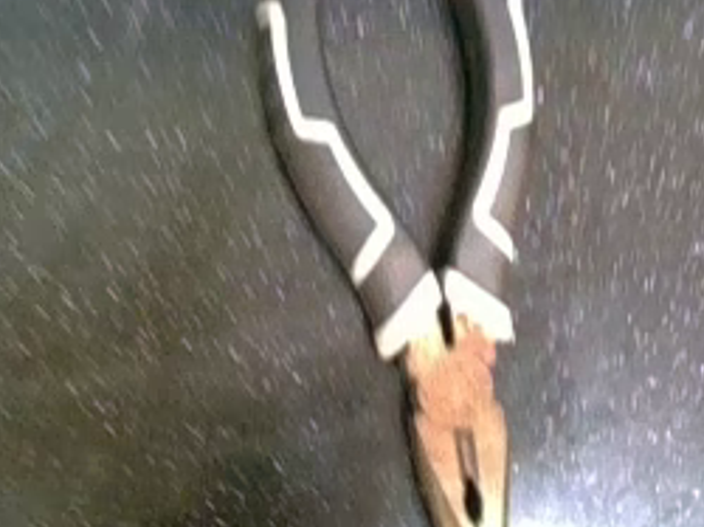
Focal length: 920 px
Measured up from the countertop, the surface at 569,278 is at 0 mm.
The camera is 198 mm above the countertop.
